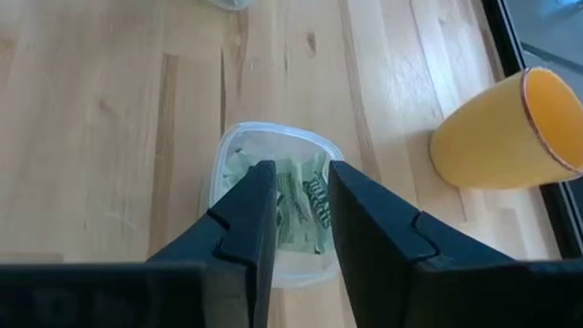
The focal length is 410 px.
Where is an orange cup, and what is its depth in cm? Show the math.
Location: (514, 141)
Edge pixels: (486, 90), (533, 185)
Size in pixels = √((533 - 486)² + (185 - 90)²) = 106 px
True size ≈ 8.0 cm
Depth = focal length · true size / size in pixels = 410 · 8.0 / 106 = 30.9 cm
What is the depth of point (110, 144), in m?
0.247
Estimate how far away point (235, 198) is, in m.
0.081
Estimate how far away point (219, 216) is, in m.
0.073
